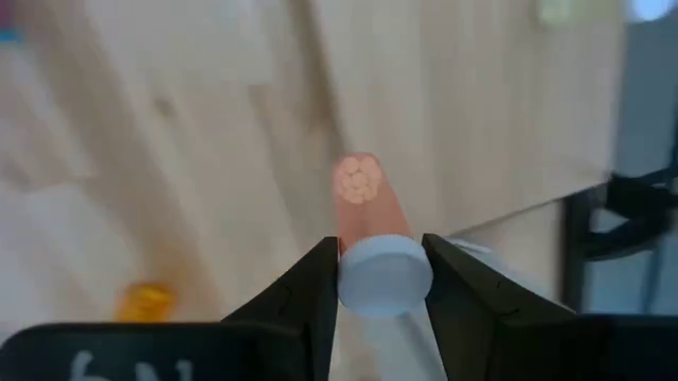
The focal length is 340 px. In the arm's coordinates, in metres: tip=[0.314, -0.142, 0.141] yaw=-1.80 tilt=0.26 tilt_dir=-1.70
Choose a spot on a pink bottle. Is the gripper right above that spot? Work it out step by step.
Pink bottle: at (359, 201)
Spot straight below the gripper: (376, 250)
Gap right in the picture ≈ -0.003 m
Gap up in the picture ≈ 0.015 m
Picture right, in the arm's axes = (cos(yaw), sin(yaw)) = (cos(-1.80), sin(-1.80)) = (-0.227, -0.974)
Picture up, in the arm's axes = (-sin(yaw), cos(yaw)) = (0.974, -0.227)
Move = gap right × picture right + gap up × picture up = -0.003 × (-0.227, -0.974) + 0.015 × (0.974, -0.227) = (0.015, 0.000) m
Goal = tip + move = (0.314, -0.142) + (0.015, 0.000) = (0.329, -0.142) m
Length of the move = √(0.015² + 0.000²) = 0.015 m
Lined up (within 0.02 m)? 0.015 < 0.02, so yes
